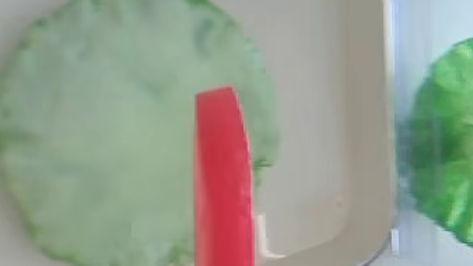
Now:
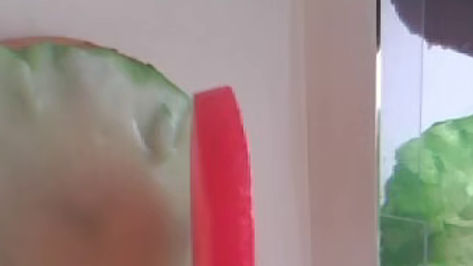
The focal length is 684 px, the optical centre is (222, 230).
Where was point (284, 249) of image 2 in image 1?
[324, 140]
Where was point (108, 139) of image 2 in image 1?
[172, 41]
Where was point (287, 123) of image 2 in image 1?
[321, 44]
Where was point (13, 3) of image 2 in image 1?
out of view
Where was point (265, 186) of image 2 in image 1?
[304, 90]
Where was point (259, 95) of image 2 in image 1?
[296, 23]
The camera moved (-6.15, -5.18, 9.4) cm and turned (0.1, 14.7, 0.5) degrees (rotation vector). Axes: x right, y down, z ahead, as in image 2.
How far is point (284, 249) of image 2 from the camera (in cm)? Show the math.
Same point in image 1: (324, 140)
Lens distortion: small
With the camera's turn undone = (324, 140) rotated by (-0.1, -14.7, -0.5) degrees = (147, 142)
Disparity in x = 147 − 284 = -137 px
Pixels from centre = 147 − 222 = -75 px
Depth = (focal length × move right − pixels from centre × move ahead) / disparity = (684 × (-6.15) − (-75) × 9.4) / (-137) = (-4206.6 − (-705)) / (-137) = -3501.6 / (-137) = 25.6 cm
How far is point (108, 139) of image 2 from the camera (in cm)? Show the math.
Same point in image 1: (172, 41)
Lens distortion: small
With the camera's turn undone = (172, 41) rotated by (-0.1, -14.7, -0.5) degrees = (-14, 33)
Disparity in x = -14 − 108 = -122 px
Pixels from centre = -14 − 222 = -236 px
Depth = (focal length × move right − pixels from centre × move ahead) / disparity = (684 × (-6.15) − (-236) × 9.4) / (-122) = (-4206.6 − (-2218.4)) / (-122) = -1988.2 / (-122) = 16.3 cm
